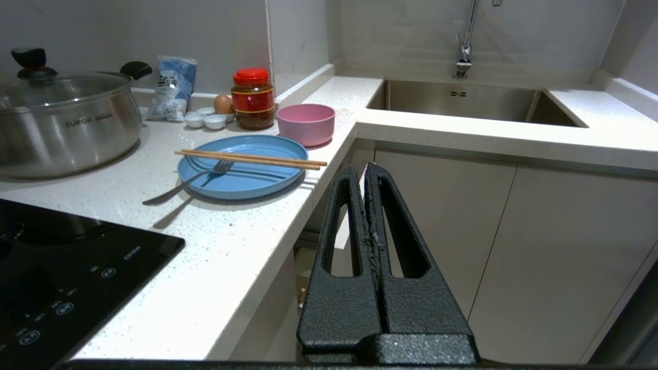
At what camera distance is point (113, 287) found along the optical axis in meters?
0.329

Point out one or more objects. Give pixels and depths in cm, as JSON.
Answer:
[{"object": "wooden chopsticks", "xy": [252, 159], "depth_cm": 51.9}, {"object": "pink bowl", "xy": [306, 124], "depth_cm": 60.3}, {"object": "silver fork", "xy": [187, 183], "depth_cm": 47.1}]

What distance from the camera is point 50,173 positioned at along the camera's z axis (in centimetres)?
51.2

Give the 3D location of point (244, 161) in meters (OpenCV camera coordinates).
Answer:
(-0.130, -0.043, 0.516)

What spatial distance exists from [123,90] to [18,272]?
33.3 cm

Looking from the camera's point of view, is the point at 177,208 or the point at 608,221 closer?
the point at 177,208

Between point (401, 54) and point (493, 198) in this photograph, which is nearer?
point (493, 198)

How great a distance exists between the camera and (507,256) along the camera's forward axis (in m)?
0.850

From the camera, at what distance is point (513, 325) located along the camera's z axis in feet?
3.166

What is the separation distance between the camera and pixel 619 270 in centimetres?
78.5

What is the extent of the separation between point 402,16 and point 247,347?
3.765ft

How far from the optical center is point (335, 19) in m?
1.133

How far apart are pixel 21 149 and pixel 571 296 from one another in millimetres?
1185

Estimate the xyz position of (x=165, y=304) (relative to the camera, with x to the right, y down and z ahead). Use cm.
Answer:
(-15.5, 11.0, 31.8)

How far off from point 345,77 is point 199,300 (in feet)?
3.187

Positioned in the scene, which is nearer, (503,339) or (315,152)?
(315,152)

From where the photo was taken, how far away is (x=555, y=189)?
0.730 m

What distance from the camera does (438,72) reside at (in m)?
1.211
